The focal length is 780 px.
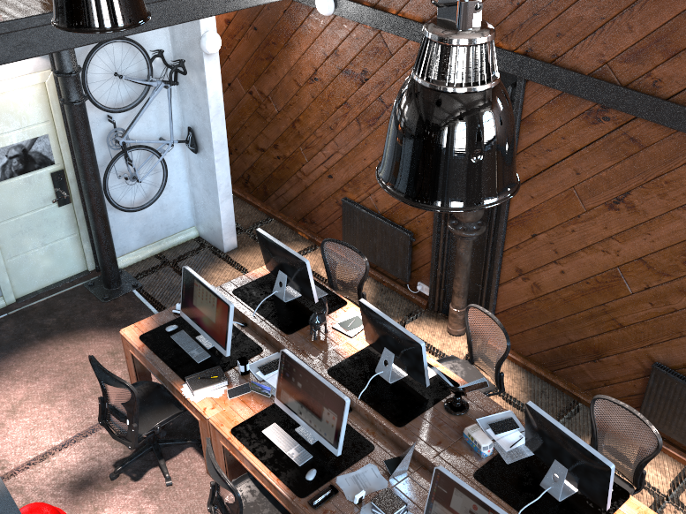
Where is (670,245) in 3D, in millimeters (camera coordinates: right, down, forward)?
(2442, -90, 5728)

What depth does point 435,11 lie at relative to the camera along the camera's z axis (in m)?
6.59

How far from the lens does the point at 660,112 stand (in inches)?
210

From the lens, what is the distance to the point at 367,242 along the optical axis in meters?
8.37

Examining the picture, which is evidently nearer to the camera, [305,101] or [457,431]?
[457,431]

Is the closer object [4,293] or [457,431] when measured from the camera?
[457,431]

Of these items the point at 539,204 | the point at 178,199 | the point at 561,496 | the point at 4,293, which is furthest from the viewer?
the point at 178,199

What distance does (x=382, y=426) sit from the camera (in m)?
5.62

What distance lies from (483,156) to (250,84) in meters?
7.17

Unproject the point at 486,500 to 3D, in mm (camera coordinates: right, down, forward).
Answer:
(825, 1404, 4454)

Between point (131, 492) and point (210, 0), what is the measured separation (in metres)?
4.09

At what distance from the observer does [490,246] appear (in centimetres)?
716

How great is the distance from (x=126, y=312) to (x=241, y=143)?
2.69 meters

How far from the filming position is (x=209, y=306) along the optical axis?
6.27m

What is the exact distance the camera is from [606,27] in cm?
547

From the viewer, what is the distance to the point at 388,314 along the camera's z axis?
8.03 meters

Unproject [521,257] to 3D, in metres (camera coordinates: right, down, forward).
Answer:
(1.59, 0.00, 6.90)

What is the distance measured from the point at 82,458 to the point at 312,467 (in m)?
2.19

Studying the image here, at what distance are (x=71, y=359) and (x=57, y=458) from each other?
4.12 feet

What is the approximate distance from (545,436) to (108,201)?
17.5ft

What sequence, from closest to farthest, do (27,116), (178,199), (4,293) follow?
(27,116) < (4,293) < (178,199)

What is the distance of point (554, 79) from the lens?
5.90 m

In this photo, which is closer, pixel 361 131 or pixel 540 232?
pixel 540 232
